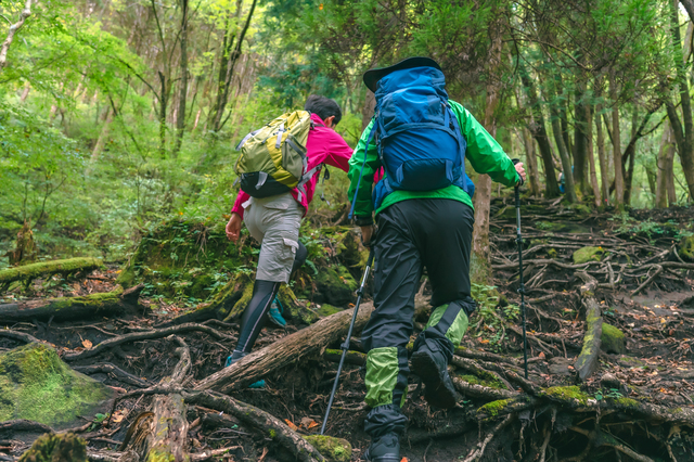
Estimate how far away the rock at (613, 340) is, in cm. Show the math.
Edge pixels: (608, 323), (608, 353)
True span ≈ 31.5 cm
Span in the image = 353 - 323 = 30 px
Focal length ≈ 420 px
Distance from the camera = focal length · true span / span in the image = 420 · 31.5 / 30 = 441.0 cm
